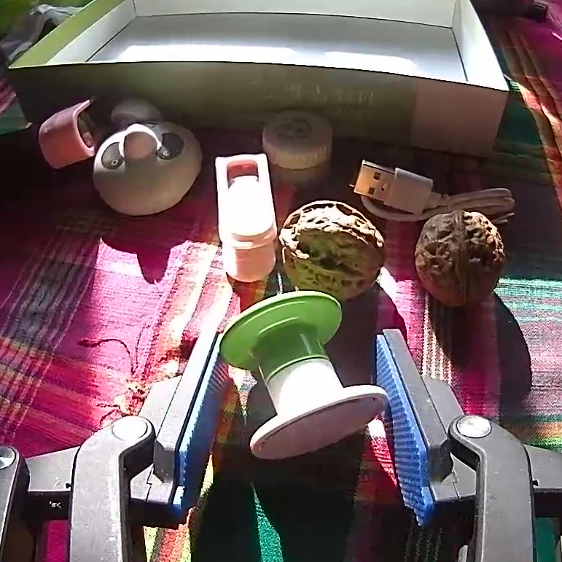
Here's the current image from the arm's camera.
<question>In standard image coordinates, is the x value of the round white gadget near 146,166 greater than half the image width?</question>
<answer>No.</answer>
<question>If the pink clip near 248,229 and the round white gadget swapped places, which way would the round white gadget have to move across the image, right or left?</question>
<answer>Right.</answer>
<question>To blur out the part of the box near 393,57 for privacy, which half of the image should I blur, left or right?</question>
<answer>Right.</answer>
